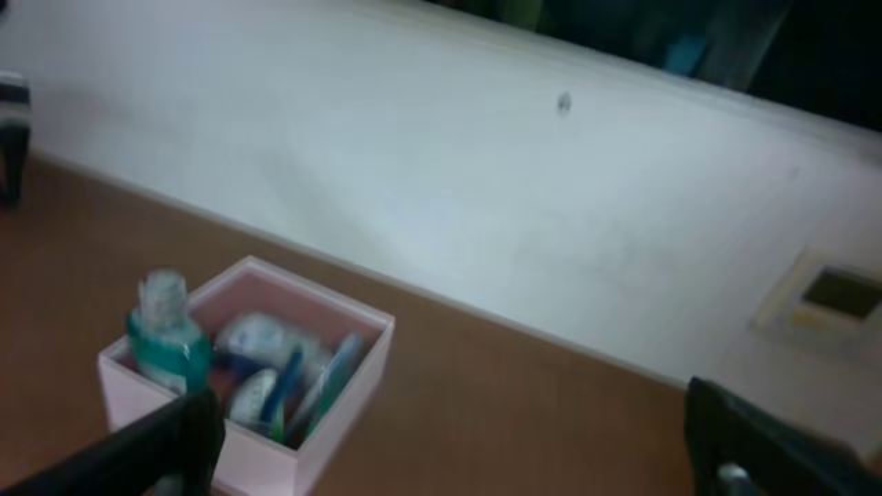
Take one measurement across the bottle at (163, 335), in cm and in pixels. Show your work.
Real size ≈ 5.1 cm
Edges: (132, 348), (195, 323)
Size in pixels = √((195 - 132)² + (348 - 323)²) = 68 px
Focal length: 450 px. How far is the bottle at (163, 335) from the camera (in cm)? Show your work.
Depth = focal length · real size / size in pixels = 450 · 5.1 / 68 = 33.8 cm
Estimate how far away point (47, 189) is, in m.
0.71
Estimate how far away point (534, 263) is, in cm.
64.8
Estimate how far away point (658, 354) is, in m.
0.66
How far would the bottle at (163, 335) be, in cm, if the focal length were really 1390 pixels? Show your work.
Depth = focal length · real size / size in pixels = 1390 · 5.1 / 68 = 104.2 cm
